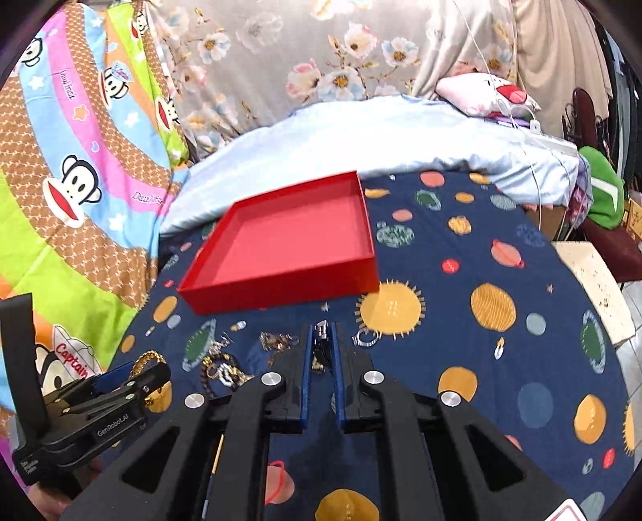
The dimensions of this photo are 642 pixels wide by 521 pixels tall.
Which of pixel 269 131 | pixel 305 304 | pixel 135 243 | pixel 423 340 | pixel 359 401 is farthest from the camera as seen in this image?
pixel 269 131

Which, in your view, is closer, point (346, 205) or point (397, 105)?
point (346, 205)

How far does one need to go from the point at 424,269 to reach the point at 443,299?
49 millimetres

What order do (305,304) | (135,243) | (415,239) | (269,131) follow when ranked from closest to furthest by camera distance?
(305,304) → (415,239) → (135,243) → (269,131)

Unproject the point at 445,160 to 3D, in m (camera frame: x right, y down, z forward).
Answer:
(0.245, -0.218, 0.418)

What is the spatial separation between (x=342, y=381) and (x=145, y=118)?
3.540 feet

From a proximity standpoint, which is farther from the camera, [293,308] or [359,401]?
[293,308]

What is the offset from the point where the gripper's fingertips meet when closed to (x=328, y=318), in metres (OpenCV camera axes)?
(0.005, 0.013, 0.125)

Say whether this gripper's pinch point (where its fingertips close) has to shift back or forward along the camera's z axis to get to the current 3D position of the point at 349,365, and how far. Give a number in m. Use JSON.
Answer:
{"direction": "back", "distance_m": 0.040}

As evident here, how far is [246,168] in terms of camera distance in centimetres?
65.2

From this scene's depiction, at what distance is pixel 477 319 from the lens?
0.20m

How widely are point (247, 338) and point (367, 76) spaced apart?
1.19 metres

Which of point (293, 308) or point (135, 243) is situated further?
point (135, 243)

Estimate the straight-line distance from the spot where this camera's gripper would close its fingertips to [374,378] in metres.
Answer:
0.05

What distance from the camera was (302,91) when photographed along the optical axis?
95.5 cm

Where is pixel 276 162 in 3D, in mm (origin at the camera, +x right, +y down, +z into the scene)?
(-124, -287, 615)

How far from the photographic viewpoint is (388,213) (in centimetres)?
36.7

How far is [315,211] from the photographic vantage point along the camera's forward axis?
0.43m

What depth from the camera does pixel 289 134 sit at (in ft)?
2.94

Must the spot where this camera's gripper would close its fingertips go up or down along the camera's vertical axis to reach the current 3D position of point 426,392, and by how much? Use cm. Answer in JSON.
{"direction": "down", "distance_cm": 6.3}

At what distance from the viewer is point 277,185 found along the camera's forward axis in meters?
0.48

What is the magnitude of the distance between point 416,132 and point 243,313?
640 millimetres

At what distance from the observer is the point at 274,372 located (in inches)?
3.13

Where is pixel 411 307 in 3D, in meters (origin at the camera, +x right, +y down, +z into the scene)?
(0.088, 0.038, 0.235)

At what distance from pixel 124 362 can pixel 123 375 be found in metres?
0.16

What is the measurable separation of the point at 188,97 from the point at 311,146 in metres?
0.85

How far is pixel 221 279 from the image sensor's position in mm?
354
